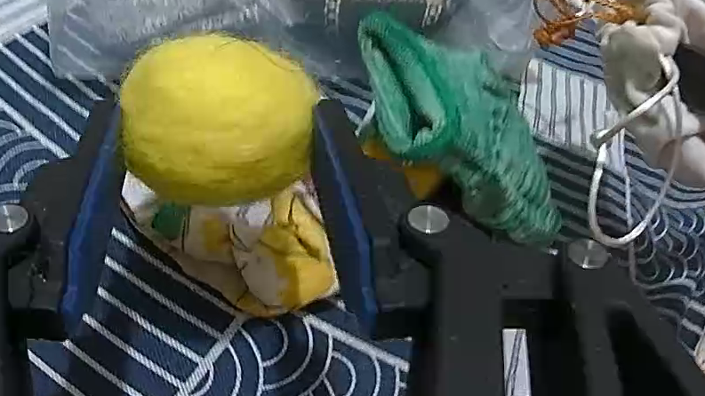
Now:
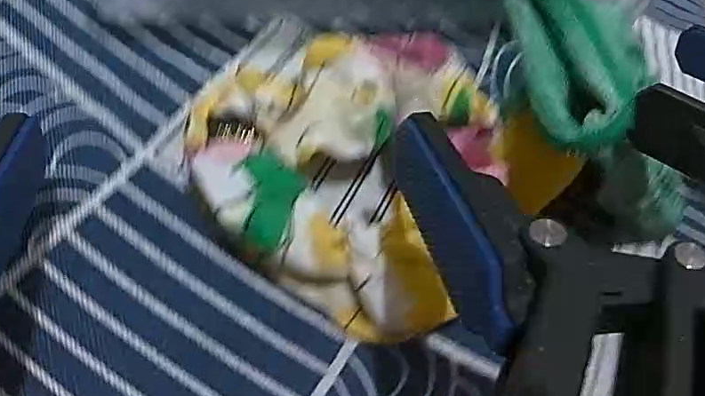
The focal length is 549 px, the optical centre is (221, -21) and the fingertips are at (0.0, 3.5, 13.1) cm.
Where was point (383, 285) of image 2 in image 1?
[260, 268]
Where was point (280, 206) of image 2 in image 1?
[181, 206]
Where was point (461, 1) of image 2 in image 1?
[349, 51]
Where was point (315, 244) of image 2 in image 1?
[207, 235]
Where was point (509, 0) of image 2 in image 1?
[366, 51]
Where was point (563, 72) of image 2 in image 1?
[405, 102]
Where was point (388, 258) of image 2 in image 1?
[264, 247]
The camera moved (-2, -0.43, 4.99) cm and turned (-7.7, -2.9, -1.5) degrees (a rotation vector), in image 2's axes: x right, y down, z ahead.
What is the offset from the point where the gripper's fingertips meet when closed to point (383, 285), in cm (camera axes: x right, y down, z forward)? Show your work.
In image 1: (260, 268)
Lens distortion: too large to triangulate
Depth ~ 11.1 cm
Right of the camera ~ 3.8 cm
Down from the camera ~ 7.3 cm
From the fingertips = (right, down, depth) - fingertips = (3.8, 7.3, 11.1) - (0.0, 3.5, 13.1) = (3.8, 3.8, -2.0) cm
Between the fingers? no
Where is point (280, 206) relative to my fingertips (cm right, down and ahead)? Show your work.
In image 1: (181, 206)
Lens distortion: noticeable, but triangulation still works here
With the camera's turn undone = (181, 206) rotated by (7.7, 2.9, 1.5) degrees = (205, 123)
Parallax in y = 123 - 206 = -83 px
Pixels from centre = 123 - (-21) = 144 px
Depth = (focal length * move down - pixels from centre * move ahead) / parallax = (549 * (-0.43) - 144 * 4.99) / (-83) = (-236.07 - 718.56) / (-83) = -954.63 / (-83) = 11.5 cm
Right of the camera ~ 1.3 cm
Down from the camera ~ 5.1 cm
From the fingertips = (right, down, depth) - fingertips = (1.3, 5.1, 11.5) - (0.0, 3.5, 13.1) = (1.3, 1.6, -1.6) cm
Between the fingers? maybe
